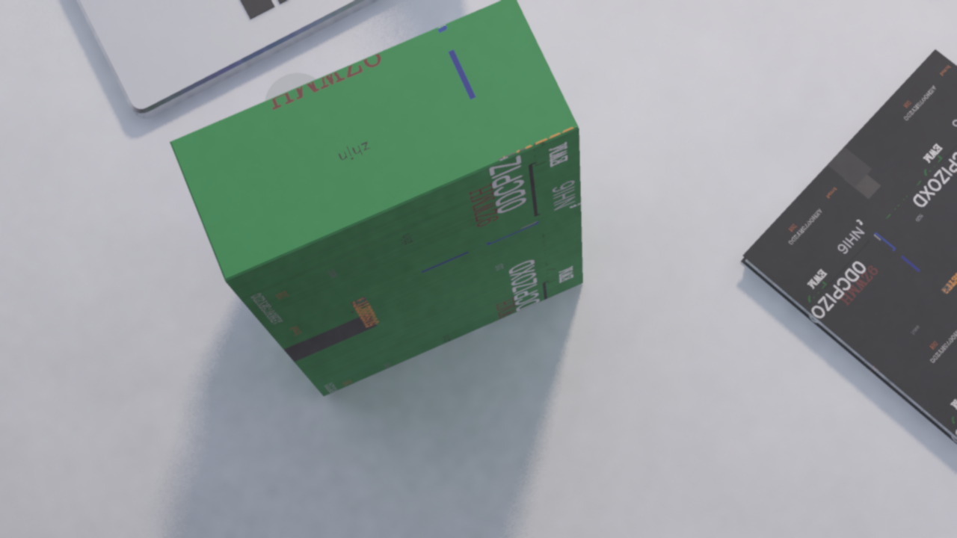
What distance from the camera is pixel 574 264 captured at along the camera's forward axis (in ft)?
2.619

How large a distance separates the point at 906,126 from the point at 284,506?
1.286 feet

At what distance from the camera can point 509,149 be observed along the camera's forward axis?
2.019 ft

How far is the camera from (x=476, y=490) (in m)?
0.813

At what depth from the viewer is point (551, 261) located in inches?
30.53

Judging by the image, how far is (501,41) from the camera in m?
0.628

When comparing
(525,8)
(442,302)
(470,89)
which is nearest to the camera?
(470,89)

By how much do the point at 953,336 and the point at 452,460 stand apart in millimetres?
270

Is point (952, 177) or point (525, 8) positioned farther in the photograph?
point (525, 8)

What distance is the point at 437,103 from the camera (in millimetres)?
623

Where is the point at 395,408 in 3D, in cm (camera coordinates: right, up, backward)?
(-4.4, -7.5, -82.8)

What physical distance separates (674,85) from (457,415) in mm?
222

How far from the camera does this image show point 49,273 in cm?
86.3

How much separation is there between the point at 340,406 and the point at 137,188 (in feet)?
0.569

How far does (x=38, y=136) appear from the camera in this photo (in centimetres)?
88.7

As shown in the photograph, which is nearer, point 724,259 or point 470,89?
point 470,89

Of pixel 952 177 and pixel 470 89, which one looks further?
pixel 952 177

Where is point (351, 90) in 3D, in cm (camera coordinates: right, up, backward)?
(-5.1, 7.2, -62.7)

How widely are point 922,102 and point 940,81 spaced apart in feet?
0.053

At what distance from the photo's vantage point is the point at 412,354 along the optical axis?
2.717 ft

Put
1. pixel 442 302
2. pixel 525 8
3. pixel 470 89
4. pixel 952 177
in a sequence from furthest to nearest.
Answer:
pixel 525 8 → pixel 952 177 → pixel 442 302 → pixel 470 89

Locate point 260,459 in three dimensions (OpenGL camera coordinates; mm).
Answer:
(-116, -102, -826)

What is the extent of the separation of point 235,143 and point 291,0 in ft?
0.922
